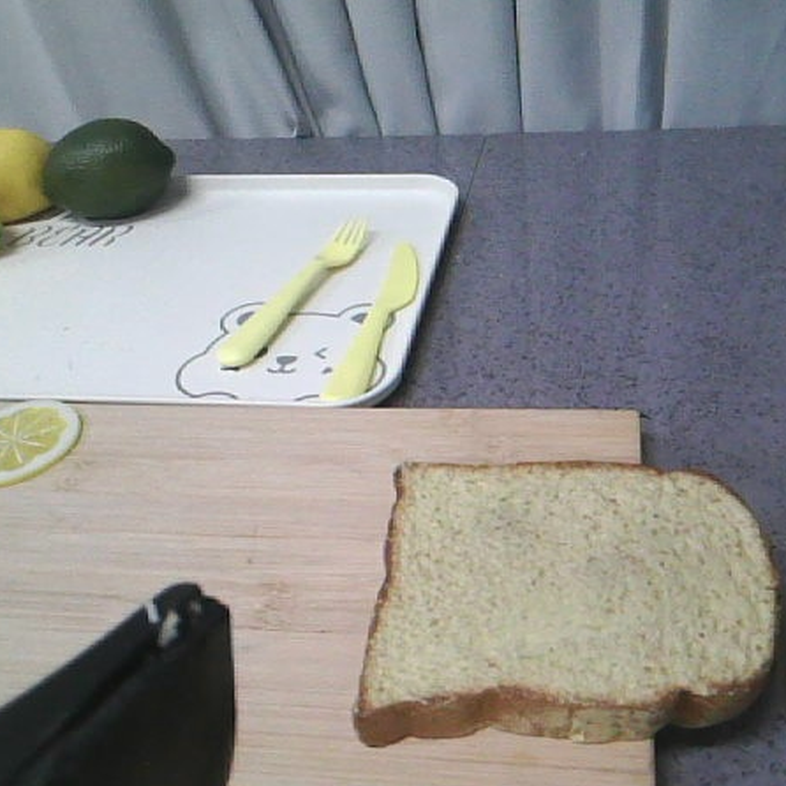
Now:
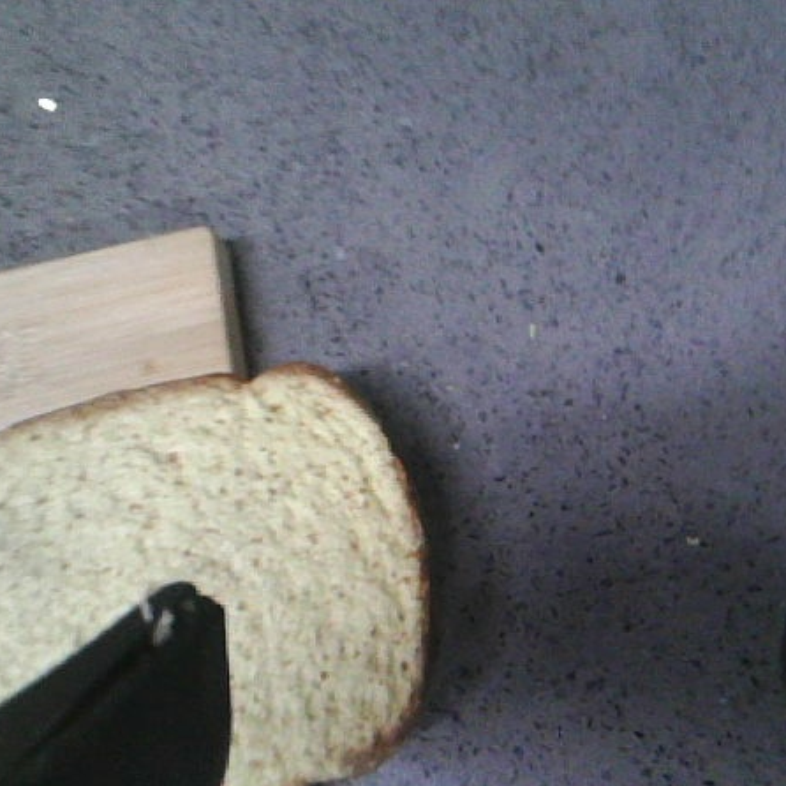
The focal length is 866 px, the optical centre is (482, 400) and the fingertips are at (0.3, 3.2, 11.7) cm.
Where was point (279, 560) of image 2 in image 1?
[677, 566]
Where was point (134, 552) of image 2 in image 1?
[583, 539]
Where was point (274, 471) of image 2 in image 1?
[679, 520]
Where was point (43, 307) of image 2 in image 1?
[527, 429]
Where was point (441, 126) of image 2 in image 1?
out of view
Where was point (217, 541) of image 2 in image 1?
[637, 547]
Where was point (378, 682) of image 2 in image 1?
[738, 650]
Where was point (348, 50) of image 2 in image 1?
[729, 354]
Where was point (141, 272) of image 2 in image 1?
[591, 424]
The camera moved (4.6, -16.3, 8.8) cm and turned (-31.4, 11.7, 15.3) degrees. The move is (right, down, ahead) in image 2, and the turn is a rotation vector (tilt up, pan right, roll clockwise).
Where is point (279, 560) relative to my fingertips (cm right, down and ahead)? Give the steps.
Match in image 1: (677, 566)
Lens distortion: small
Without the rotation = (677, 566) rotated by (31.4, -11.7, -15.3) degrees = (472, 45)
Parallax in y = 45 − 560 = -515 px
Pixels from centre = 45 − 400 = -355 px
Depth = (focal length × move down − pixels from centre × move ahead) / parallax = (866 × (-16.3) − (-355) × 8.8) / (-515) = (-14115.8 − (-3124)) / (-515) = -10991.8 / (-515) = 21.3 cm
Right of the camera = (x − centre x) × depth / focal length = (279 − 482) × 21.3 / 866 = -5.0 cm
Down from the camera = (y − centre y) × depth / focal length = (560 − 400) × 21.3 / 866 = 3.9 cm
Offset = (right, down, depth) − fingertips = (-5.0, 3.9, 21.3) − (0.3, 3.2, 11.7) = (-5.3, 0.7, 9.6) cm
Between the fingers? no
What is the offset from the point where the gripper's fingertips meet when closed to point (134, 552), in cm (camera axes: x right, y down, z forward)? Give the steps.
Match in image 1: (583, 539)
Lens distortion: small
Without the rotation = (583, 539) rotated by (31.4, -11.7, -15.3) degrees = (371, 40)
Parallax in y = 40 − 552 = -512 px
Pixels from centre = 40 − 400 = -360 px
Depth = (focal length × move down − pixels from centre × move ahead) / parallax = (866 × (-16.3) − (-360) × 8.8) / (-512) = (-14115.8 − (-3168)) / (-512) = -10947.8 / (-512) = 21.4 cm
Right of the camera = (x − centre x) × depth / focal length = (134 − 482) × 21.4 / 866 = -8.6 cm
Down from the camera = (y − centre y) × depth / focal length = (552 − 400) × 21.4 / 866 = 3.8 cm
Offset = (right, down, depth) − fingertips = (-8.6, 3.8, 21.4) − (0.3, 3.2, 11.7) = (-8.9, 0.6, 9.7) cm
Between the fingers? no
